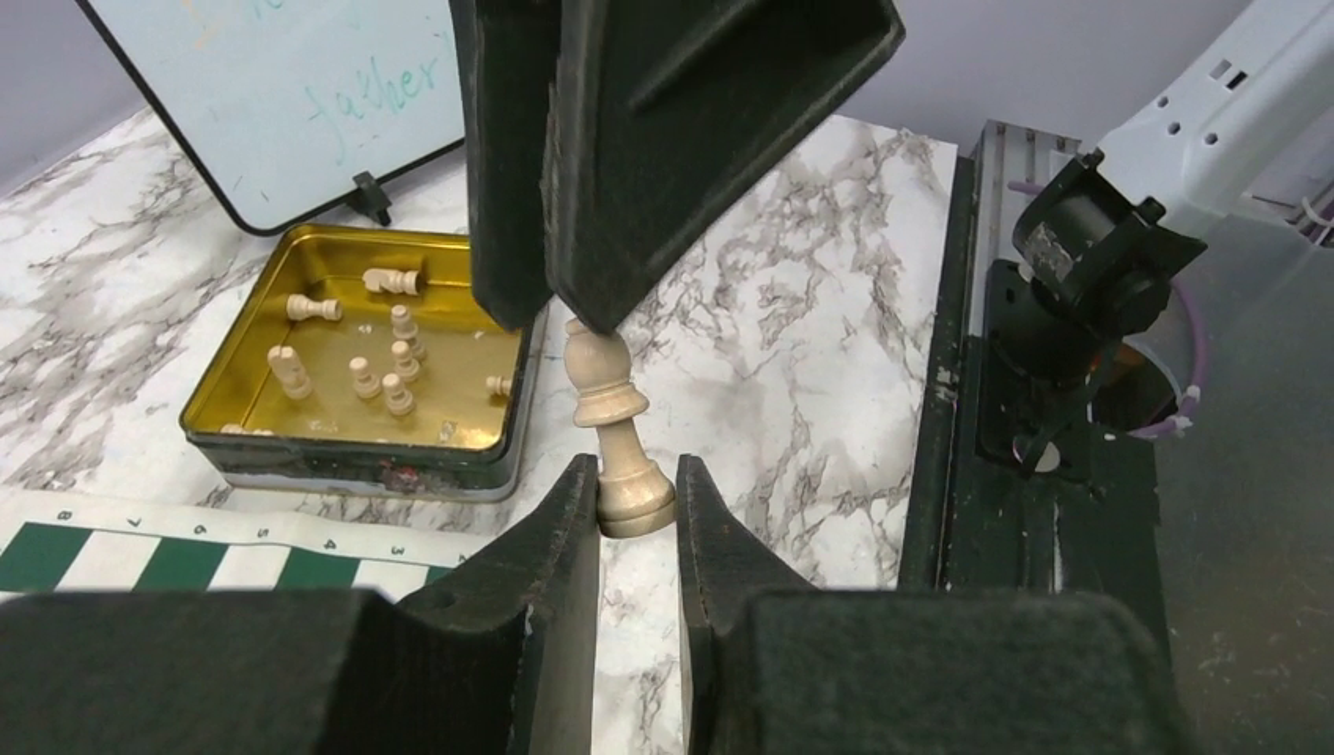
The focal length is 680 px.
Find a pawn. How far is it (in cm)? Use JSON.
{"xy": [302, 307], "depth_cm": 45.2}
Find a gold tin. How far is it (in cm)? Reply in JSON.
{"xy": [340, 447], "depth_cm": 35.1}
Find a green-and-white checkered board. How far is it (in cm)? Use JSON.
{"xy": [81, 541], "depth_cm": 36.1}
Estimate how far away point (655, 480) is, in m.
0.128
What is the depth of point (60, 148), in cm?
56.1
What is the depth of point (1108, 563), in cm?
39.7
